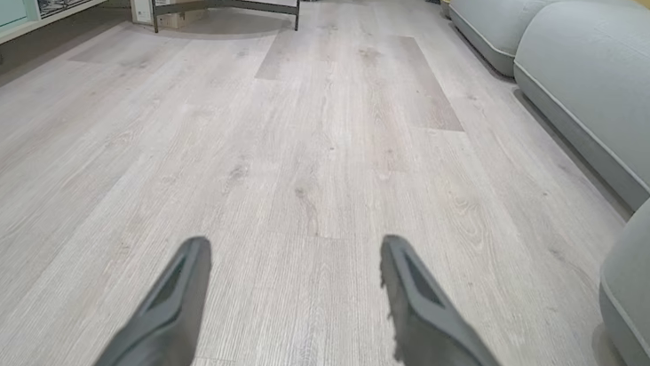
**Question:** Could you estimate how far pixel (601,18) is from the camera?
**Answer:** About 134.1 cm.

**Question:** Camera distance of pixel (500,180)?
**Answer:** About 115.7 cm.

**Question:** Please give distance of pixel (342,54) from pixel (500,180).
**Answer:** About 112.6 cm.

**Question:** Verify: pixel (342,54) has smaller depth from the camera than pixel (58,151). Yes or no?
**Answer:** No.

